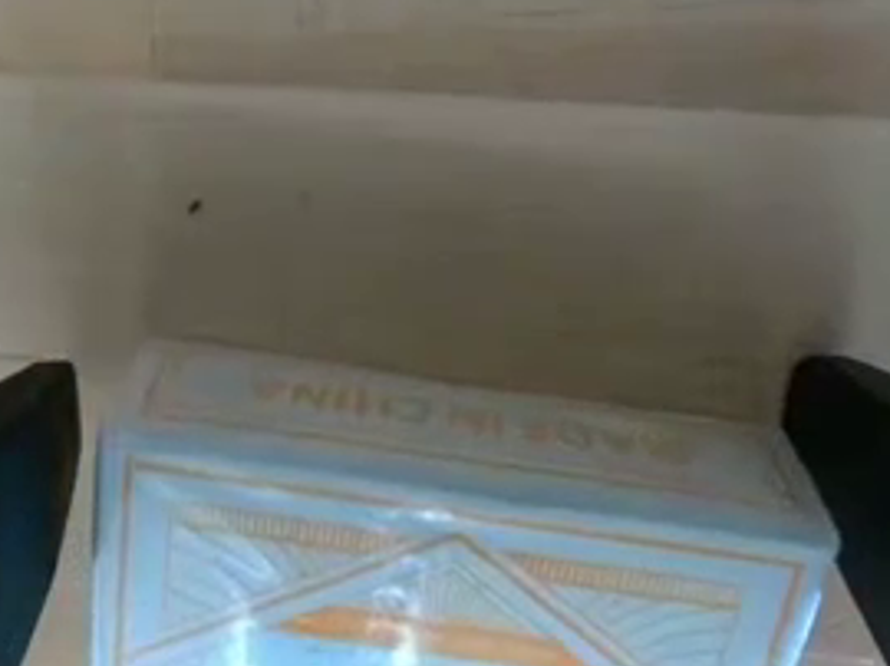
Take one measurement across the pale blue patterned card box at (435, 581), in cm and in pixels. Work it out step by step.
True span ~ 6.0 cm
Opposite edges: (97, 568), (822, 597)
Span in pixels = sqrt((822 - 97)**2 + (597 - 568)**2) = 726 px
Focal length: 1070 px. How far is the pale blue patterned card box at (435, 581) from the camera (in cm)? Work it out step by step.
Distance = focal length * true span / span in pixels = 1070 * 6.0 / 726 = 8.8 cm
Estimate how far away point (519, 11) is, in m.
0.09
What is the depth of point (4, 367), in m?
0.10
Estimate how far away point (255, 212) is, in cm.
9.5
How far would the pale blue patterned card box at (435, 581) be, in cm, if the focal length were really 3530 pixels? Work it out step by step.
Distance = focal length * true span / span in pixels = 3530 * 6.0 / 726 = 29.2 cm
